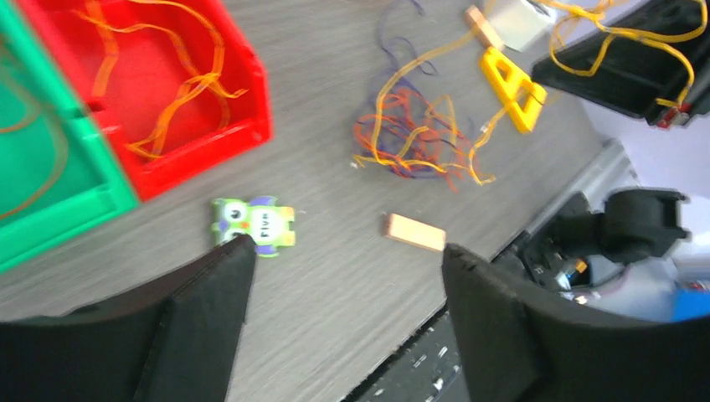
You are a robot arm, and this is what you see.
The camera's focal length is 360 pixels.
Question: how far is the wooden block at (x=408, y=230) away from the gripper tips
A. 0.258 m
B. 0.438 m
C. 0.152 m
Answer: A

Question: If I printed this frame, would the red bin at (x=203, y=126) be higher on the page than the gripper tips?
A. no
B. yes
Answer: B

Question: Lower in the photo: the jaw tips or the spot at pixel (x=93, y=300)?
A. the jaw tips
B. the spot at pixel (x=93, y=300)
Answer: B

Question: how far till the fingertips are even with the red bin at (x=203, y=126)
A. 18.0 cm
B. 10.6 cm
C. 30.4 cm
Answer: A

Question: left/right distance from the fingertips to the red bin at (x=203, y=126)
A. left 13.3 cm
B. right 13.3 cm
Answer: A

